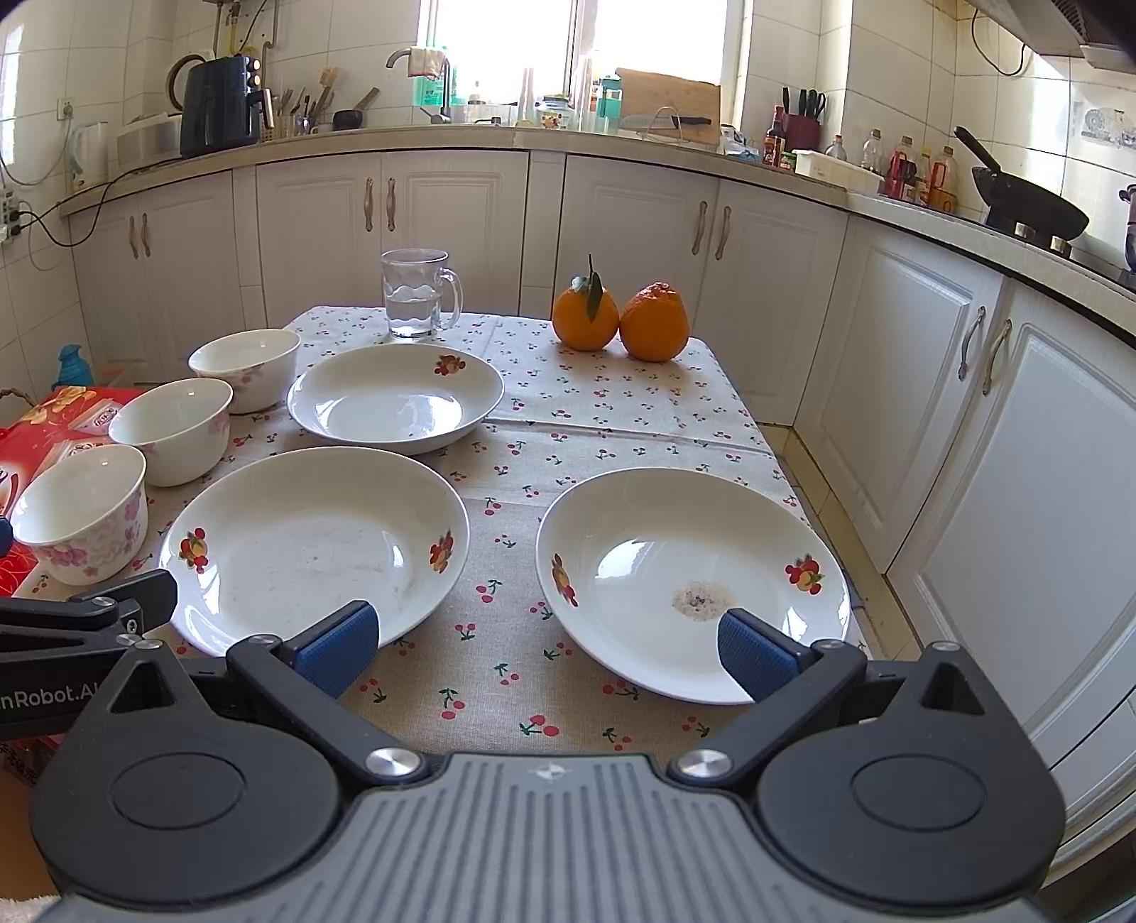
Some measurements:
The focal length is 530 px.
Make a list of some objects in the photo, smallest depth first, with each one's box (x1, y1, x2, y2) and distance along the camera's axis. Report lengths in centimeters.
- white plate: [159, 447, 469, 655], 28.9 cm
- white plate: [536, 468, 851, 704], 30.7 cm
- white floral bowl: [109, 378, 234, 486], 36.0 cm
- white floral bowl: [188, 329, 301, 414], 38.4 cm
- white plate: [288, 344, 504, 454], 46.5 cm
- clear glass mug: [381, 248, 463, 340], 54.3 cm
- orange fruit: [552, 271, 619, 351], 56.5 cm
- orange fruit: [620, 283, 690, 362], 56.7 cm
- black air fryer: [180, 55, 273, 158], 95.6 cm
- knife block: [785, 114, 821, 151], 126.9 cm
- wooden cutting board: [616, 68, 721, 148], 128.7 cm
- sauce bottle: [762, 105, 786, 168], 130.4 cm

